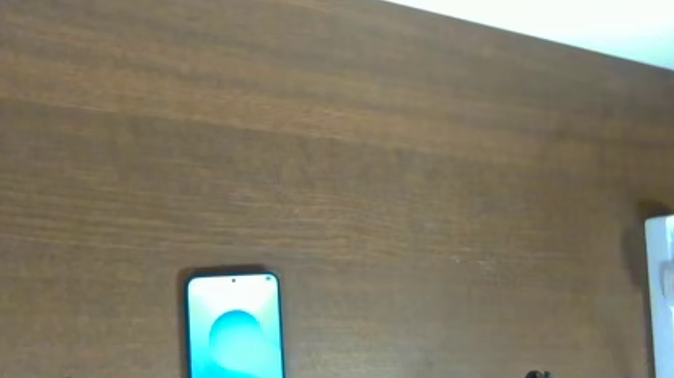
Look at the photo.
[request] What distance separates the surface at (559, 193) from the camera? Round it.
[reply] Approximately 59 cm
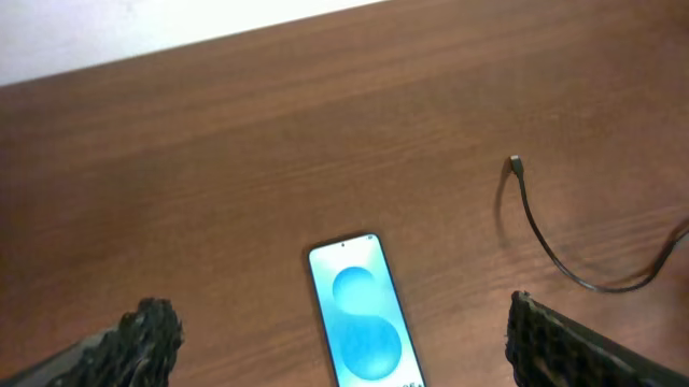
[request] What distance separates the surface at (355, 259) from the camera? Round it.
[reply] Approximately 35 cm
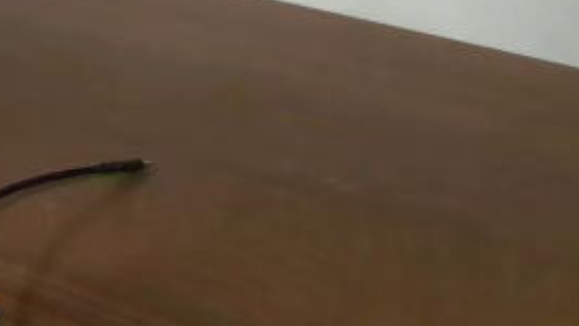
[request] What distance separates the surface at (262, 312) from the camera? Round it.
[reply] Approximately 34 cm
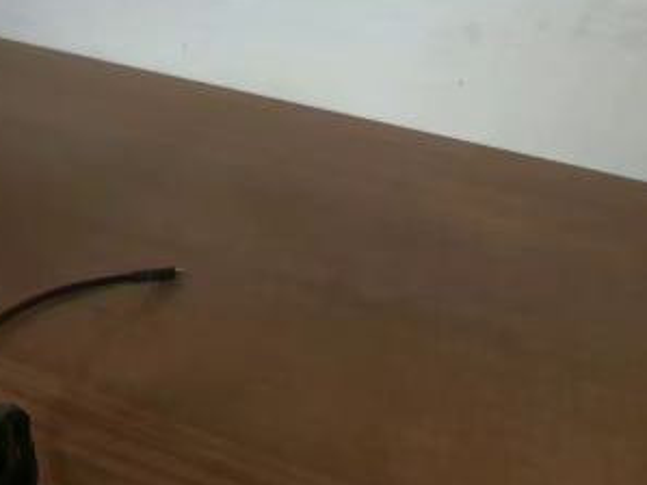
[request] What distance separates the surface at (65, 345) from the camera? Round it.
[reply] Approximately 37 cm
